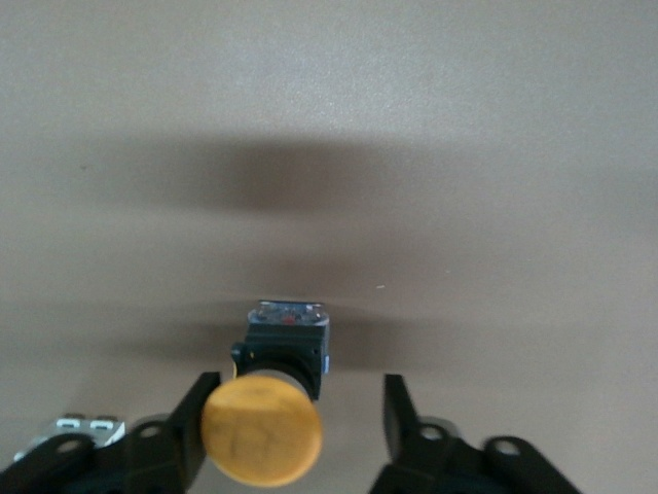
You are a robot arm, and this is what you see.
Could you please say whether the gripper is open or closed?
The gripper is open
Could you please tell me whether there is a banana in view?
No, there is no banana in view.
What's the spatial distance between the point at (367, 244) and the yellow button at (262, 428)? In inches, please. Use a full sentence.
The actual distance between the point at (367, 244) and the yellow button at (262, 428) is close to 3.7 inches.
Range to the point at (146, 98)? In inches, please. Use a full sentence.
By my estimate, the point at (146, 98) is 6.6 inches from the camera.
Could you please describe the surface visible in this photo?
A plain, smooth greyish-beige surface
